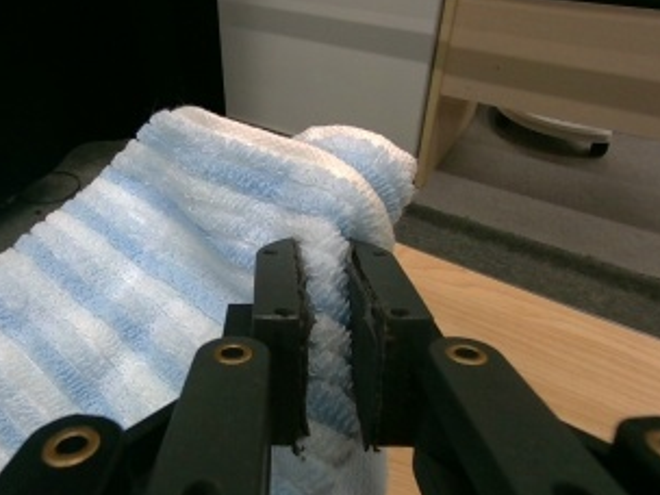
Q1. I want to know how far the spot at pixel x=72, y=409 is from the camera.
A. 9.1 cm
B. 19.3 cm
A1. A.

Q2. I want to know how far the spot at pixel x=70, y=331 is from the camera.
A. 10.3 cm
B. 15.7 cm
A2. A.

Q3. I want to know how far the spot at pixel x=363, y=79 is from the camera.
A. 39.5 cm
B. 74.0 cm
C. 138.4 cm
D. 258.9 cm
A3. C.

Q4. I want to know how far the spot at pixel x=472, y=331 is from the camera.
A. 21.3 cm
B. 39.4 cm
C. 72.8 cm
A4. B.

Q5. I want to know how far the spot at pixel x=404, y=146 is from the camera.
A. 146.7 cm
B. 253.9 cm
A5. A.

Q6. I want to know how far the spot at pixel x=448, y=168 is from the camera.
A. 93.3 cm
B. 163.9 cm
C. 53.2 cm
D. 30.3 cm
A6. B.

